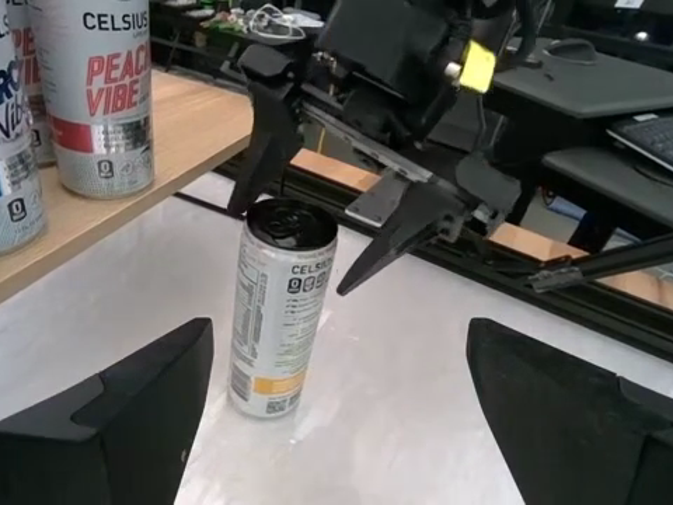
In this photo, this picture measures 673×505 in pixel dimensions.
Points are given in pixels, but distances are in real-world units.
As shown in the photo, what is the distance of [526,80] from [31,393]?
82.1 centimetres

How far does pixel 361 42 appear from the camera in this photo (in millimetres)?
209

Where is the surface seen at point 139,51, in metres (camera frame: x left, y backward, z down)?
(0.103, -0.229, -0.106)

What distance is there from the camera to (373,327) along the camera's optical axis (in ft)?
1.45

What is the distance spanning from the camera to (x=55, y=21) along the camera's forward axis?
20.1cm

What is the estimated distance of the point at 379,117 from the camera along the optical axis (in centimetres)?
25.4

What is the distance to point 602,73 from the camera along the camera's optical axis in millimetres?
946

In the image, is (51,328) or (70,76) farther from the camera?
(51,328)

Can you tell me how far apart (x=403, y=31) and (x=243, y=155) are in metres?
0.47

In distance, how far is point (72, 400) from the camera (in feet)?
0.20

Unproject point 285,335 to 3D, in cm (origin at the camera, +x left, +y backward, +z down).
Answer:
(3.2, -28.1, 5.2)

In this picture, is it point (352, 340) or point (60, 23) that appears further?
point (352, 340)

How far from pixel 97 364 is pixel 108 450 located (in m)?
0.33

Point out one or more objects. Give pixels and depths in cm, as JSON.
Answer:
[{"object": "can", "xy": [279, 309], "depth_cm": 26.8}]

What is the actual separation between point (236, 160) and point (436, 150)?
430 millimetres

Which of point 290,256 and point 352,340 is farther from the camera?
point 352,340

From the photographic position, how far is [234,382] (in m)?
0.32

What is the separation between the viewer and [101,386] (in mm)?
67
